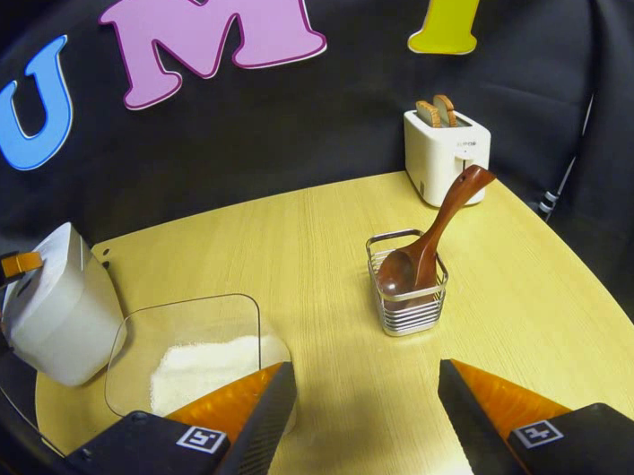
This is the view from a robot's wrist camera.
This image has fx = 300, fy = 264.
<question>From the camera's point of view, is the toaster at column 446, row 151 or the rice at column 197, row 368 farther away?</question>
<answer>toaster</answer>
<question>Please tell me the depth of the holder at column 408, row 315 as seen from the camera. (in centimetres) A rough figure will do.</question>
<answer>30</answer>
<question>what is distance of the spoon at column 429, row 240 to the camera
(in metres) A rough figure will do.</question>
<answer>0.28</answer>
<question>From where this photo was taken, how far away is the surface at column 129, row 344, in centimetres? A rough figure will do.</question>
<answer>39</answer>
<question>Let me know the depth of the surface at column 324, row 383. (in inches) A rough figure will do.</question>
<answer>12</answer>
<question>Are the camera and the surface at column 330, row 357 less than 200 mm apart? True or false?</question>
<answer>False.</answer>
